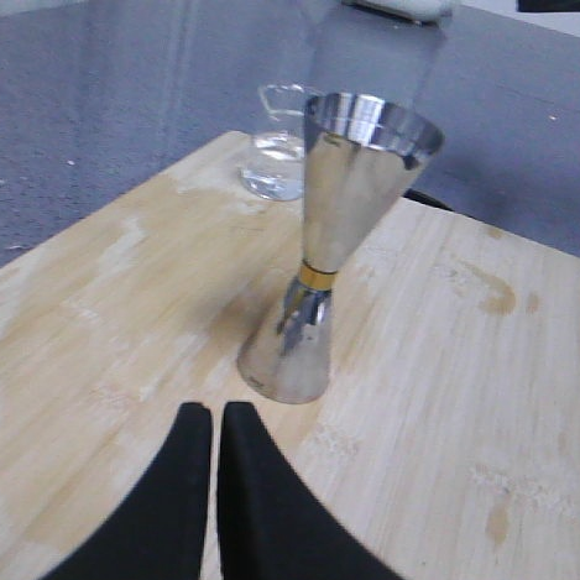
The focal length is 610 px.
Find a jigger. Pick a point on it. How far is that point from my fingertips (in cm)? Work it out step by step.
Where the fingertips would meet: at (216, 444), depth ≈ 11.6 cm
Jigger: at (328, 260), depth ≈ 22.2 cm
Ahead = object depth − fingertip depth = 22.2 − 11.6 = 10.6 cm
Right of the fingertips ≈ 4.1 cm
Down from the fingertips ≈ -3.7 cm
Distance = √(ahead² + right² + down²) = √(10.6² + 4.1² + (-3.7)²) = 12.0 cm
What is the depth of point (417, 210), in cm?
41.5
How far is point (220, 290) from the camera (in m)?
0.304
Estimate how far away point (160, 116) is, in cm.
51.0
